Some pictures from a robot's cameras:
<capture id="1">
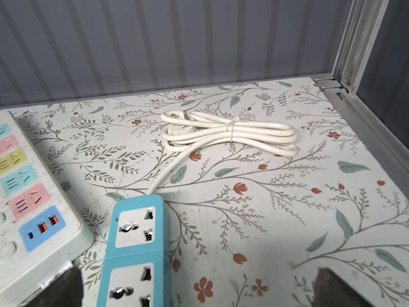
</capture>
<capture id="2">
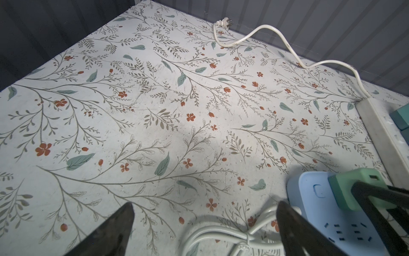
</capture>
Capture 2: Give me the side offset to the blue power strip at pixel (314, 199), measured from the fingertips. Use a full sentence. The left/right gap between the gripper fingers and the blue power strip at pixel (314, 199) measures 14.7 cm to the right.
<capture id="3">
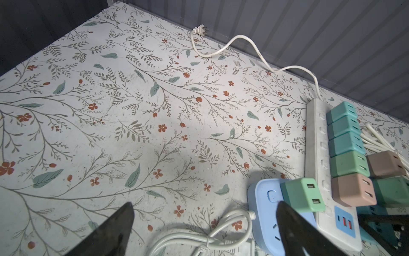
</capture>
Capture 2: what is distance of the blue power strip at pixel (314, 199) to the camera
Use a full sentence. Measured from the camera, the blue power strip at pixel (314, 199) is 19.0 cm away.
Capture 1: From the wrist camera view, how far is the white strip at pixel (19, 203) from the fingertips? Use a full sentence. The gap between the jaw tips and the white strip at pixel (19, 203) is about 23.3 cm.
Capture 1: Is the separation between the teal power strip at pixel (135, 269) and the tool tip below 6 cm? No.
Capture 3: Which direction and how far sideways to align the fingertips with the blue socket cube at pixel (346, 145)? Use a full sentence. The left/right gap between the gripper fingers and the blue socket cube at pixel (346, 145) measures 26.7 cm to the right.
